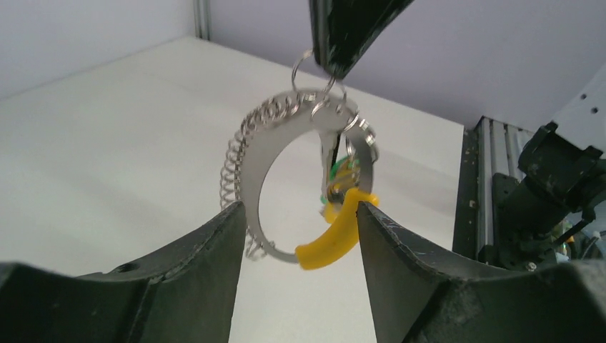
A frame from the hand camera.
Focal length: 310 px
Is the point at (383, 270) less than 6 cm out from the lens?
no
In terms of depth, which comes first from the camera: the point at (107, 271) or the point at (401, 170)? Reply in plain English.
Of the two, the point at (107, 271) and the point at (401, 170), the one nearest the camera is the point at (107, 271).
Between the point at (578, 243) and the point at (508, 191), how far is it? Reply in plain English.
The vector from the point at (508, 191) to the point at (578, 243) has a length of 10.4 cm.
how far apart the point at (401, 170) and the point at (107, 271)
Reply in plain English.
The distance from the point at (401, 170) to the point at (107, 271) is 40.5 cm.
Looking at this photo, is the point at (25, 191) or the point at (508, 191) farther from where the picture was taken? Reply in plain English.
Of the point at (25, 191) and the point at (508, 191), the more remote from the camera is the point at (508, 191).
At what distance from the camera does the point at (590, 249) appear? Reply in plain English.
Looking through the camera, the point at (590, 249) is about 40.2 cm away.
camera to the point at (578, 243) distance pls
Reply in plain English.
The point at (578, 243) has a depth from the camera of 40.8 cm.
